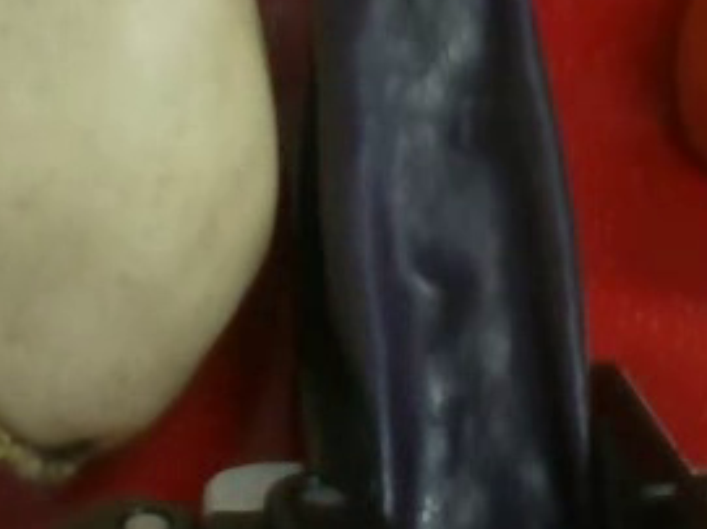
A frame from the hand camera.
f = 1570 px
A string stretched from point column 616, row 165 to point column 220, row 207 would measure 7 cm.
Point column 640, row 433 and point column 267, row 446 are 8 cm apart.
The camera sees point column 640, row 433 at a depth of 17 cm.
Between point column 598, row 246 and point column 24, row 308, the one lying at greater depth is point column 598, row 246.
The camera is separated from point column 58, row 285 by 19 cm.
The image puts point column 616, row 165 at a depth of 24 cm.
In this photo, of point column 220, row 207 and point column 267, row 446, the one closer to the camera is point column 220, row 207.
